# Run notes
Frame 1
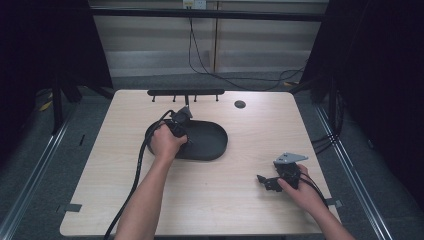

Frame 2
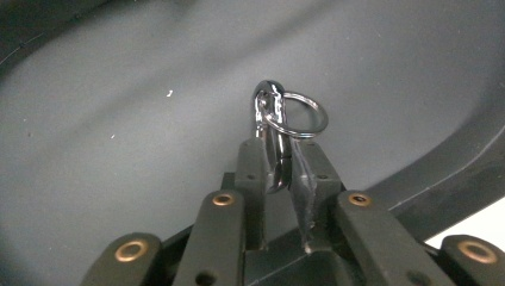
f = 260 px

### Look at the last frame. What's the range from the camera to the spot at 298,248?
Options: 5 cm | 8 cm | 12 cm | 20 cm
12 cm

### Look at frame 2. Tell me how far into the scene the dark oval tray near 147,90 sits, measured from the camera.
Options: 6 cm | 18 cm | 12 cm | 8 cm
12 cm

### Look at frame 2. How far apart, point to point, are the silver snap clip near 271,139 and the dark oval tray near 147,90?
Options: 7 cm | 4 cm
7 cm

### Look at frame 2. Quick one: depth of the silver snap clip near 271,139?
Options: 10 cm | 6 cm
10 cm

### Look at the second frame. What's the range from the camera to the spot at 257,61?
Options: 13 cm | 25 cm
13 cm

